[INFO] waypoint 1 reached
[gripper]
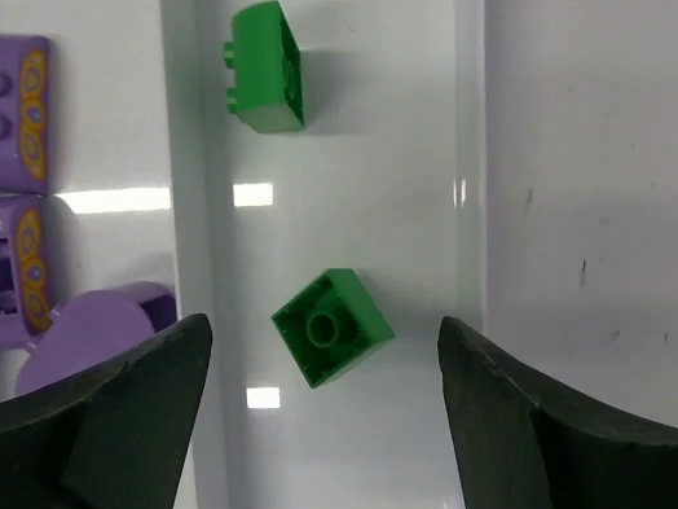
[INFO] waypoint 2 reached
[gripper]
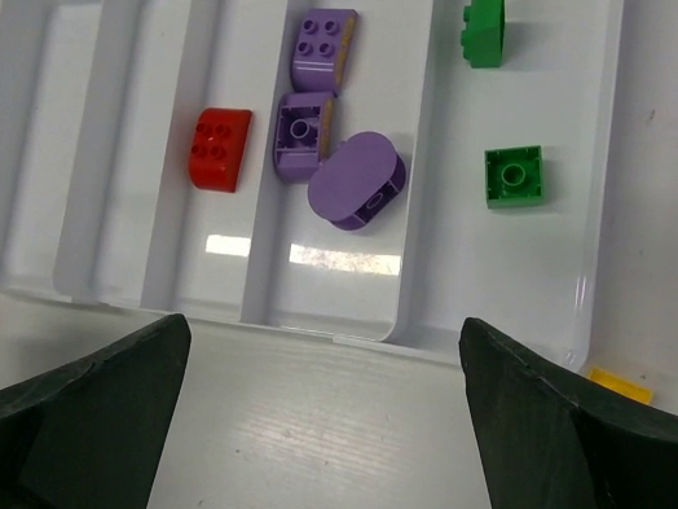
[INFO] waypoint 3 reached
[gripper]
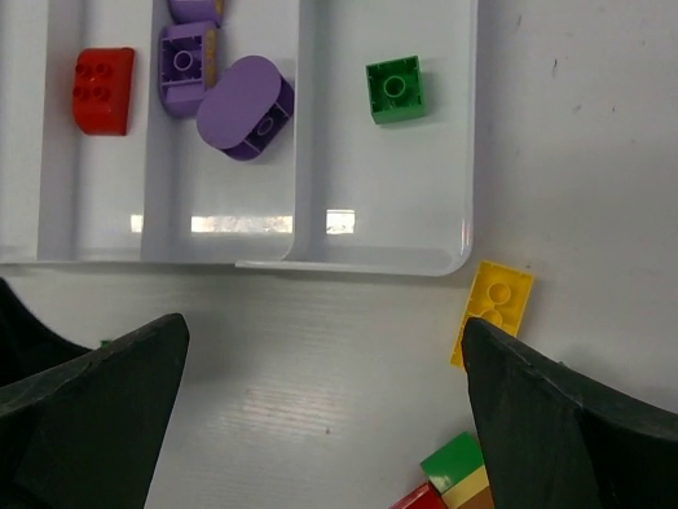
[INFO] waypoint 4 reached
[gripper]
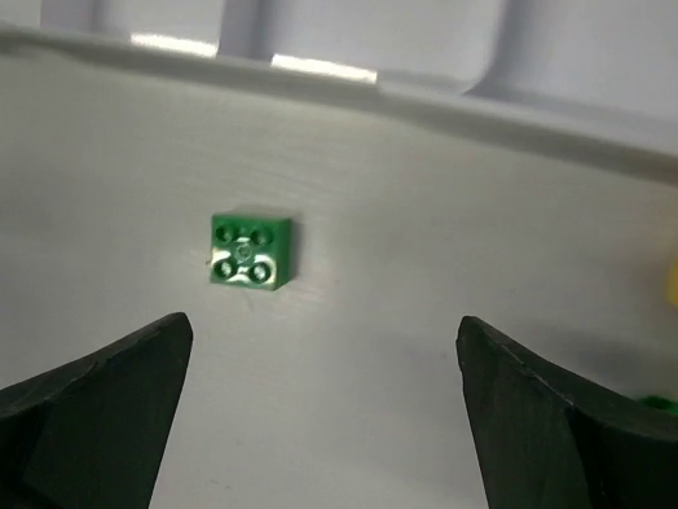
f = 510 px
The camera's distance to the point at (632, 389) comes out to 22.1 centimetres.
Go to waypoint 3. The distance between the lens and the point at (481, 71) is 31.9 centimetres.
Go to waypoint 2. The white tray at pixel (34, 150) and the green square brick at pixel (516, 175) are 40.7 centimetres apart.
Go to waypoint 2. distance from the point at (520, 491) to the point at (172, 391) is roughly 9.1 centimetres
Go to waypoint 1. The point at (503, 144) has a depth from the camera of 20.2 centimetres.
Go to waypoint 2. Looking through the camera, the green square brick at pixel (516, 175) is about 30.2 centimetres away.
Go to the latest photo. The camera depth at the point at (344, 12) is 21.7 centimetres.
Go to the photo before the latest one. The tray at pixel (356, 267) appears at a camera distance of 30.1 centimetres.
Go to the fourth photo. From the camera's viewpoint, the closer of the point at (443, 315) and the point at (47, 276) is the point at (443, 315).
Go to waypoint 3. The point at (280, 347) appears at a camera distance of 33.6 centimetres.
